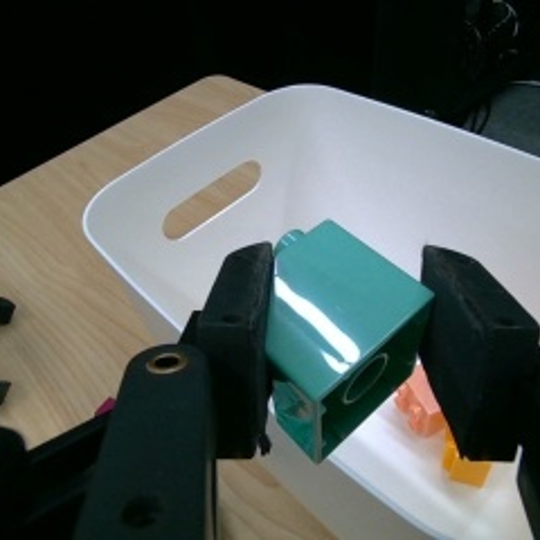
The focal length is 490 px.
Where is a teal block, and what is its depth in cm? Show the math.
Pixel: (349, 304)
Endpoints: (275, 279), (391, 395)
Size in pixels = √((391 − 275)² + (395 − 279)²) = 164 px
Physical size ≈ 3.3 cm
Distance from the camera = focal length × physical size / size in pixels = 490 × 3.3 / 164 = 9.9 cm
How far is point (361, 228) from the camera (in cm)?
37.1
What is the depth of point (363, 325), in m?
0.091
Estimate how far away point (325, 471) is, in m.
0.172
